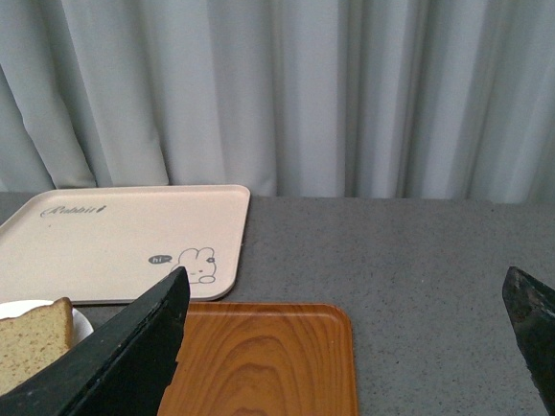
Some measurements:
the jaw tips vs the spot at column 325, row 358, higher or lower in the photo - Higher.
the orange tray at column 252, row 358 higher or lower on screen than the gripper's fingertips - Lower.
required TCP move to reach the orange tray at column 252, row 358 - Left: 6.5 centimeters, then down: 28.2 centimeters, then forward: 18.0 centimeters.
